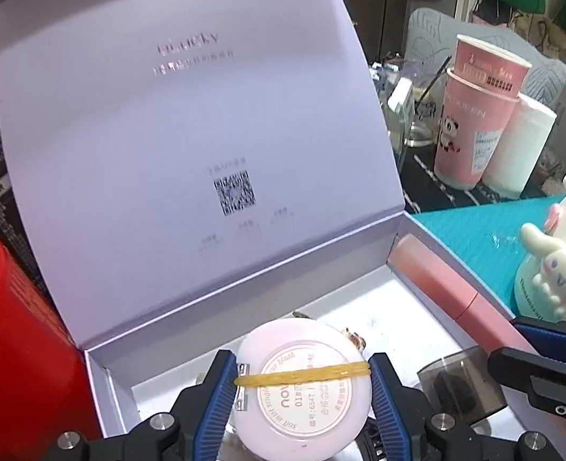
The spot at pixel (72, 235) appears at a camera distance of 13.7 cm.
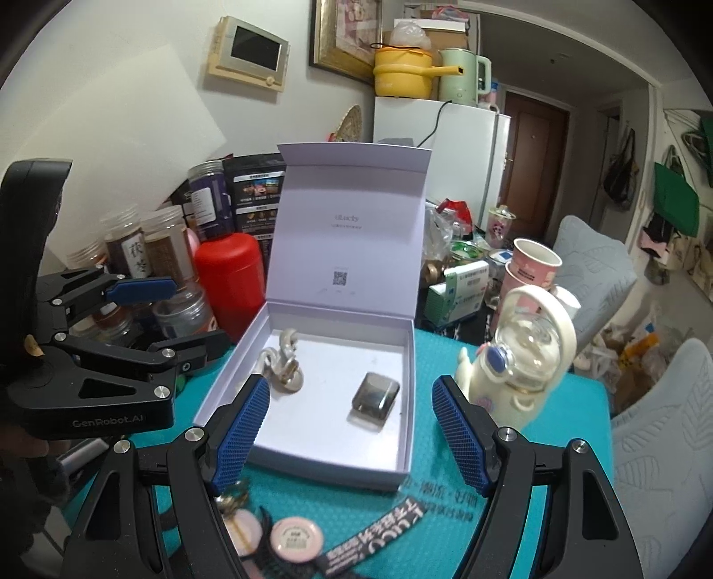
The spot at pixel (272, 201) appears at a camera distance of 41.0 cm.
